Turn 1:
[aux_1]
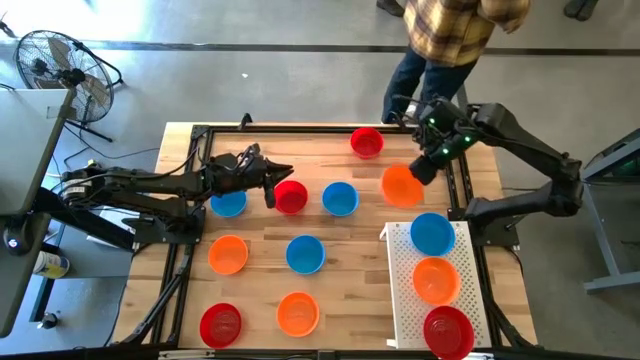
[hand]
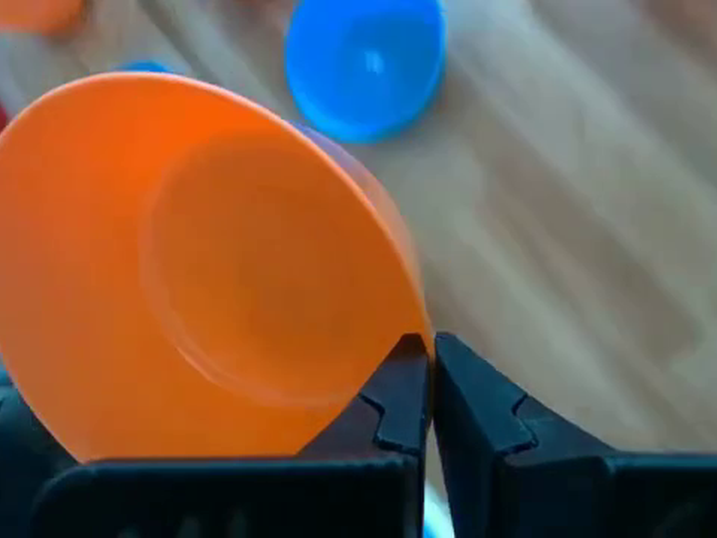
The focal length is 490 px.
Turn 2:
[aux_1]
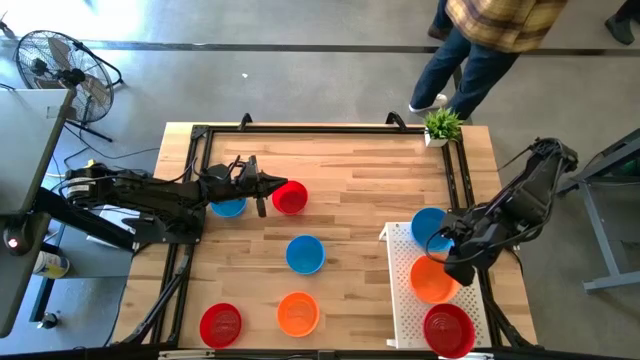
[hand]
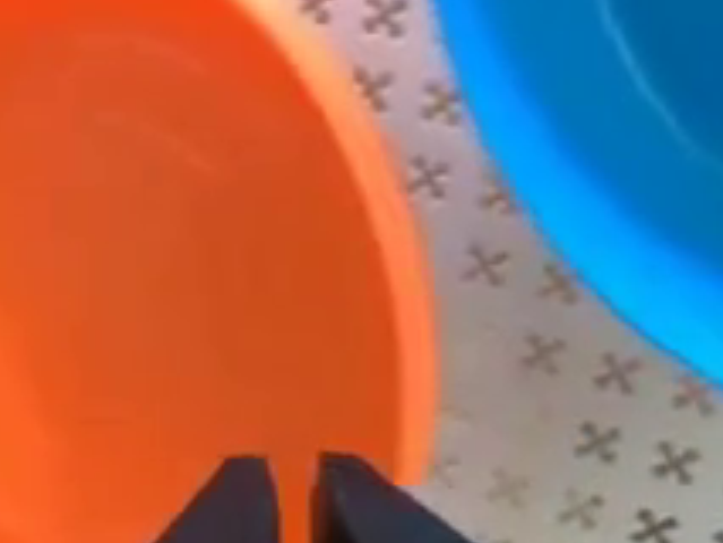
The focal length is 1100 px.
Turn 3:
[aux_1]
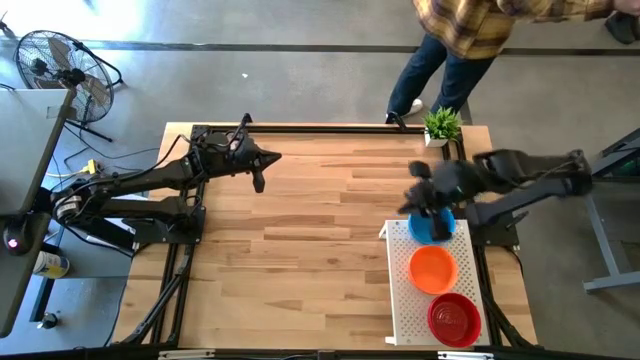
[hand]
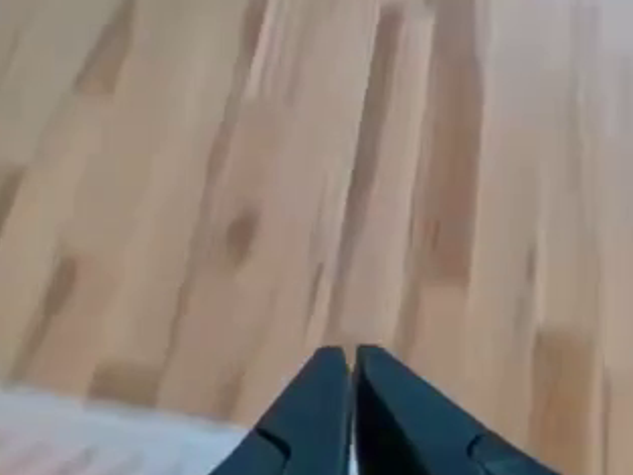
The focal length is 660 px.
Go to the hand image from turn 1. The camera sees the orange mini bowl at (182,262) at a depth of 0.154 m.
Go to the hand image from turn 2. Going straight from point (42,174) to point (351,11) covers 0.052 m.
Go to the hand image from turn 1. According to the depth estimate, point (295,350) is 0.153 m from the camera.
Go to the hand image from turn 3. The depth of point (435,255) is 0.440 m.
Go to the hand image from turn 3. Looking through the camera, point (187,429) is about 0.230 m away.
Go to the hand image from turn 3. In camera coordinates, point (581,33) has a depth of 0.537 m.
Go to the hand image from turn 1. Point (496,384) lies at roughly 0.078 m from the camera.
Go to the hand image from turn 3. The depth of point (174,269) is 0.421 m.
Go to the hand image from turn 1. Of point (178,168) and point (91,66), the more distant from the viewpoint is point (91,66).
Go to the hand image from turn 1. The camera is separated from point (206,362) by 0.161 m.
